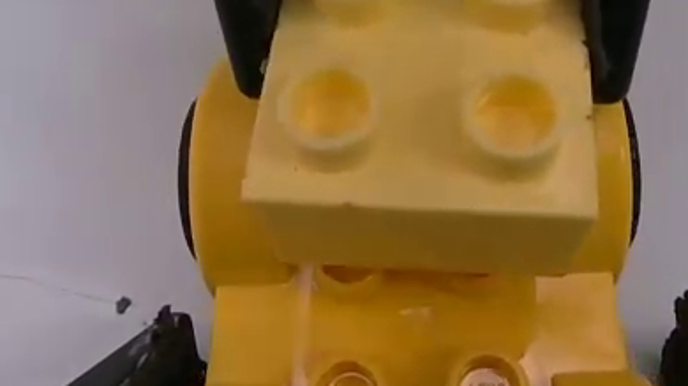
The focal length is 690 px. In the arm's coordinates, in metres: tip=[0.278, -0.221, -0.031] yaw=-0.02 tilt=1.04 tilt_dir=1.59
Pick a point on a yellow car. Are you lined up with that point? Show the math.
Yellow car: pixel (424, 334)
Where the gripper would land if lowered vertically: (426, 351)
Error right in the picture ≈ 0.000 m
Error up in the picture ≈ -0.001 m
Picture right, in the arm's axes = (cos(yaw), sin(yaw)) = (cos(-0.02), sin(-0.02)) = (1.000, -0.020)
Picture up, in the arm's axes = (-sin(yaw), cos(yaw)) = (0.020, 1.000)
Move = error right · picture right + error up · picture up = 0.000 · (1.000, -0.020) + (-0.001) · (0.020, 1.000) = (0.000, -0.001) m
New position = tip + move = (0.278, -0.221) + (0.000, -0.001) = (0.278, -0.222) m
Distance to move = √(0.000² + (-0.001)²) = 0.001 m
Lined up (within 0.02 m)? 0.001 < 0.02, so yes
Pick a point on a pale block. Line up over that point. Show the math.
Pale block: pixel (420, 78)
Where the gripper would land if lowered vertically: (426, 351)
Error right in the picture ≈ 0.002 m
Error up in the picture ≈ 0.019 m
Picture right, in the arm's axes = (cos(yaw), sin(yaw)) = (cos(-0.02), sin(-0.02)) = (1.000, -0.020)
Picture up, in the arm's axes = (-sin(yaw), cos(yaw)) = (0.020, 1.000)
Move = error right · picture right + error up · picture up = 0.002 · (1.000, -0.020) + 0.019 · (0.020, 1.000) = (0.002, 0.019) m
New position = tip + move = (0.278, -0.221) + (0.002, 0.019) = (0.280, -0.202) m
Distance to move = √(0.002² + 0.019²) = 0.019 m
Lined up before the move (within 0.02 m)? 0.019 < 0.02, so yes
